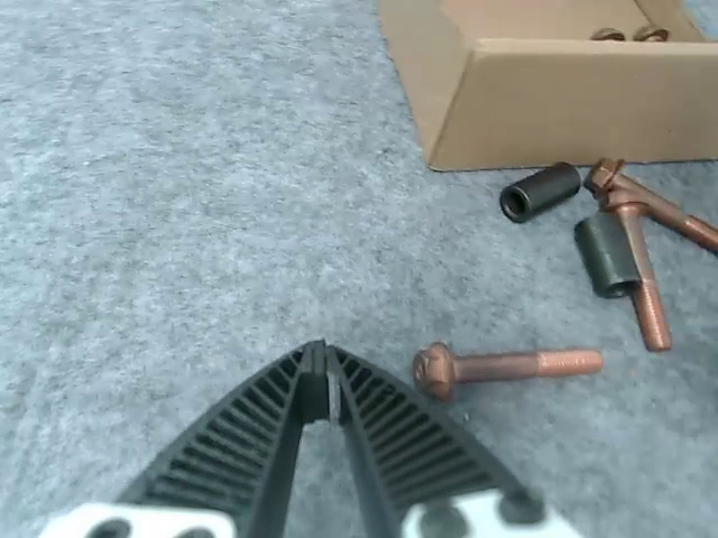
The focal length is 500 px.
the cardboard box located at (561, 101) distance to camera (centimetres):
21.5
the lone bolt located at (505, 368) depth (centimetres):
18.5
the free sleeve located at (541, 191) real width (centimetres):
1.7
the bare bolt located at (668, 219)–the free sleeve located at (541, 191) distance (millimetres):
67
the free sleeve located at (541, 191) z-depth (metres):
0.225
